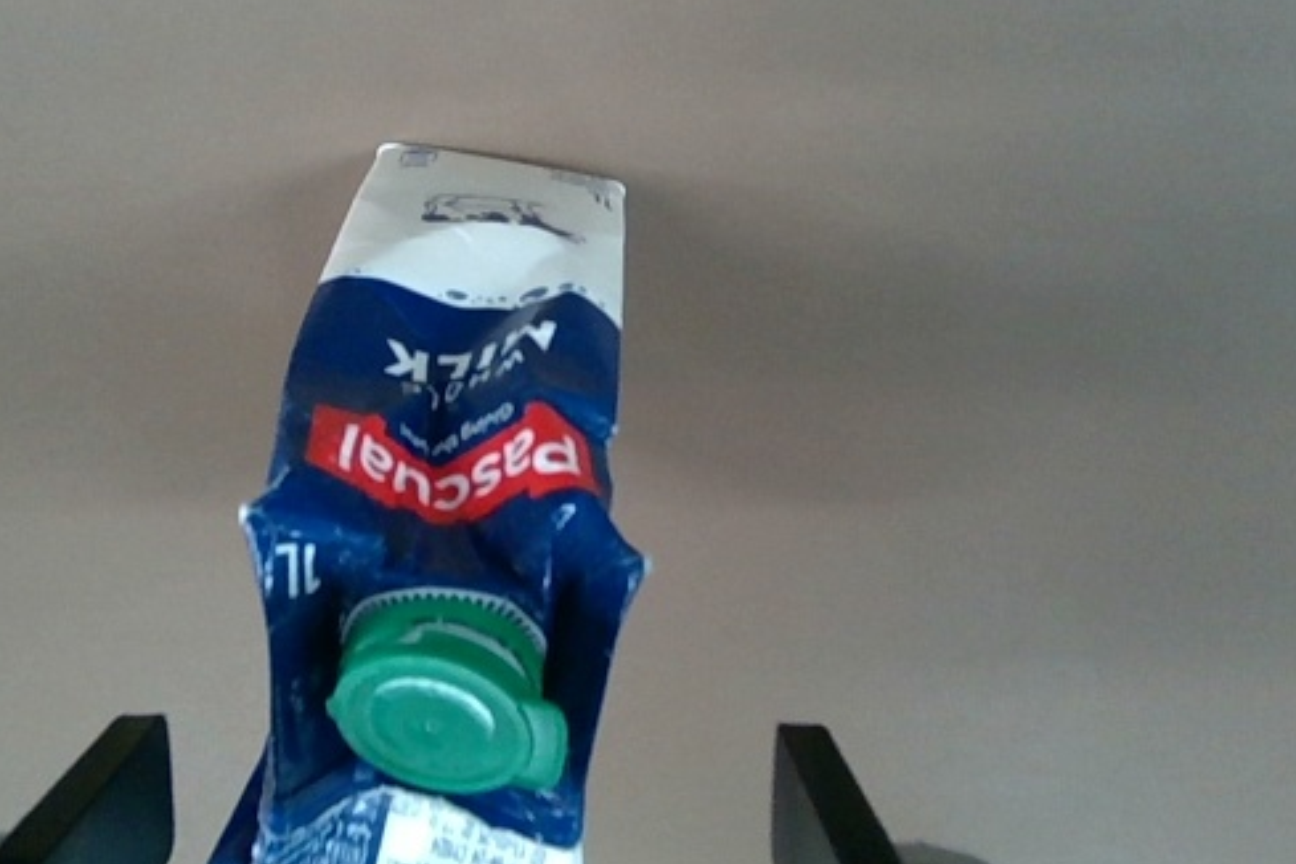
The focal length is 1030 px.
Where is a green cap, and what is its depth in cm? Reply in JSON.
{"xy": [441, 703], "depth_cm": 14.3}
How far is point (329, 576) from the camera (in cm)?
15.0
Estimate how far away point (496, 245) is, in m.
0.229
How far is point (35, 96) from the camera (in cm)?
30.0
